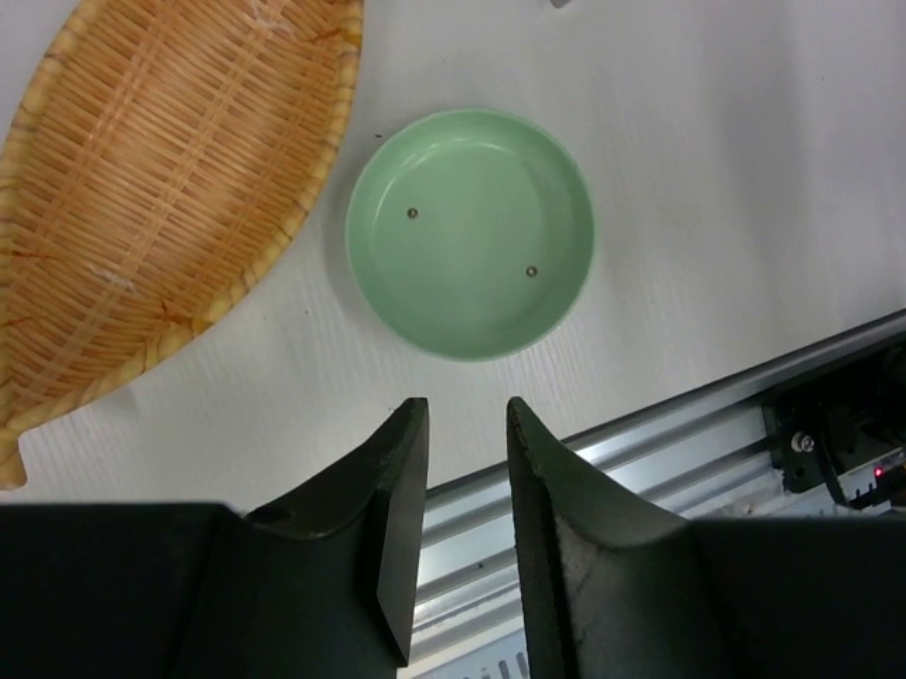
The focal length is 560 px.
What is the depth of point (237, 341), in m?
0.260
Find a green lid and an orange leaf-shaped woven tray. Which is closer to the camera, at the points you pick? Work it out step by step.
Green lid: pixel (470, 222), depth ≈ 28.0 cm
Orange leaf-shaped woven tray: pixel (174, 137), depth ≈ 23.3 cm
Depths: 23.3 < 28.0
Closer to the camera: orange leaf-shaped woven tray
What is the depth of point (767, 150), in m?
0.316
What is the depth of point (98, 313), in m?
0.227
